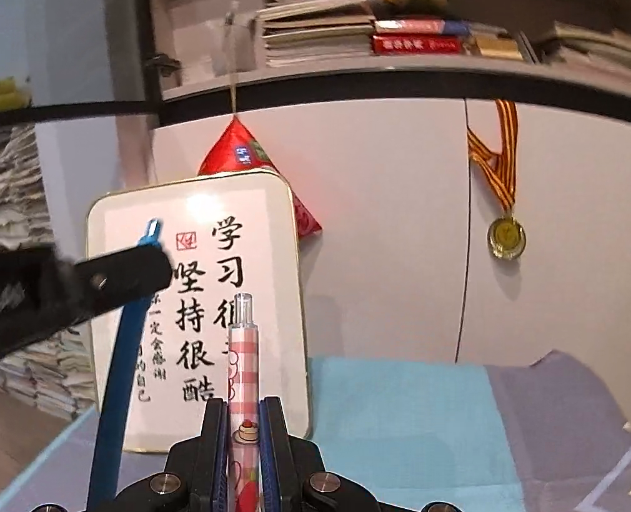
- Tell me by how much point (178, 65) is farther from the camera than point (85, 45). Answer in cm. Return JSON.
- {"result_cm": 13}
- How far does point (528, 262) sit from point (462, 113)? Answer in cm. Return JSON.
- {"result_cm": 24}
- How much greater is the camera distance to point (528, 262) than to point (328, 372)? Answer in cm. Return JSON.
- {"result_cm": 13}
